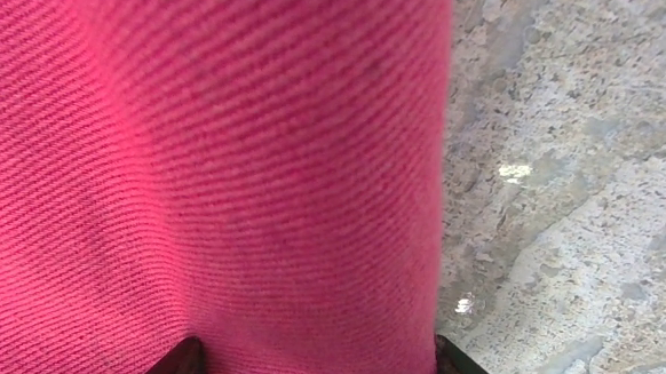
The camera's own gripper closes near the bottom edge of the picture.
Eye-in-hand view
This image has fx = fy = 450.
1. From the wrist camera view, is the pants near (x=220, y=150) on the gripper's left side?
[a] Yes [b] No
[a]
